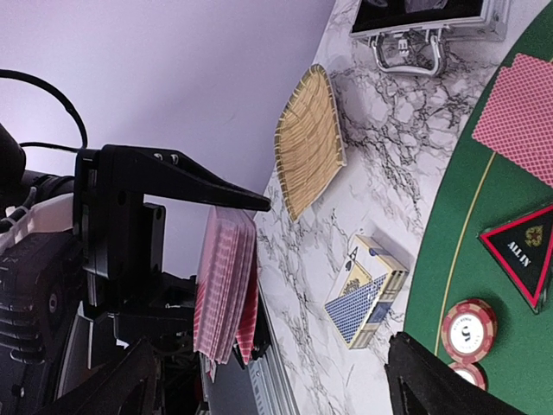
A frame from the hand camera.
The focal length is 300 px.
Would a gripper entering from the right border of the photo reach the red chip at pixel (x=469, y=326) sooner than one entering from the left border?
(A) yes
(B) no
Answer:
A
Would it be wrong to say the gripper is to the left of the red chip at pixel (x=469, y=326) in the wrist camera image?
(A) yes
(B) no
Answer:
B
